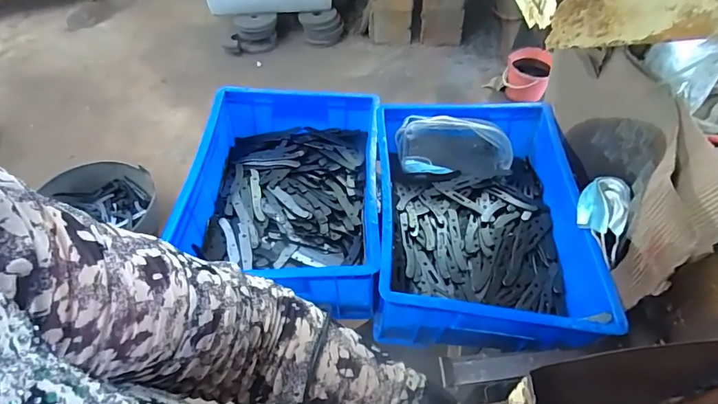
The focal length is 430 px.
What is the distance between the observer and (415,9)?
7.054ft

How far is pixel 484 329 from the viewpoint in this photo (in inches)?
21.48

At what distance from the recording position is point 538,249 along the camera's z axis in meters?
0.678

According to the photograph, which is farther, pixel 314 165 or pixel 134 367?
pixel 314 165

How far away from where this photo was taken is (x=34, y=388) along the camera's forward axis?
0.535 ft

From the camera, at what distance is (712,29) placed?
40.2cm

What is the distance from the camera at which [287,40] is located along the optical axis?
88.66 inches

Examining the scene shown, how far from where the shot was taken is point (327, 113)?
847 millimetres

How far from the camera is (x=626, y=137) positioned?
1.820 feet

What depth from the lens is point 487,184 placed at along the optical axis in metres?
0.764

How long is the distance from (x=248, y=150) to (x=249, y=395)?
1.922 feet

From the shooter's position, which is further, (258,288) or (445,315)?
(445,315)

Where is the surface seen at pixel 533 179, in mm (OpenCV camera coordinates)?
(325, -42, 800)

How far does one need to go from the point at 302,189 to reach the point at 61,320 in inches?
22.91

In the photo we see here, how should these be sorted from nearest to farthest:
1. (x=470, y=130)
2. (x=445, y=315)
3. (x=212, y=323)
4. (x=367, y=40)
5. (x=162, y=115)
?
(x=212, y=323)
(x=445, y=315)
(x=470, y=130)
(x=162, y=115)
(x=367, y=40)

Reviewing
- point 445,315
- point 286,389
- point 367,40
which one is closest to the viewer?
point 286,389

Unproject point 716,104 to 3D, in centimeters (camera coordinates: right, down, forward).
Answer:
(41.5, -11.4, 49.8)

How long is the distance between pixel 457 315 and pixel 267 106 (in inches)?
20.90

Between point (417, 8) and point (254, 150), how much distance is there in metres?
1.677

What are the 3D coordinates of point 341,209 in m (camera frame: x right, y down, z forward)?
(-0.030, 0.014, 0.743)

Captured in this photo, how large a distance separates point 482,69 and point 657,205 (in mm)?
1822

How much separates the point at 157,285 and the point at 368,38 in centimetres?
230.3

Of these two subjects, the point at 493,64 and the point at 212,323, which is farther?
the point at 493,64
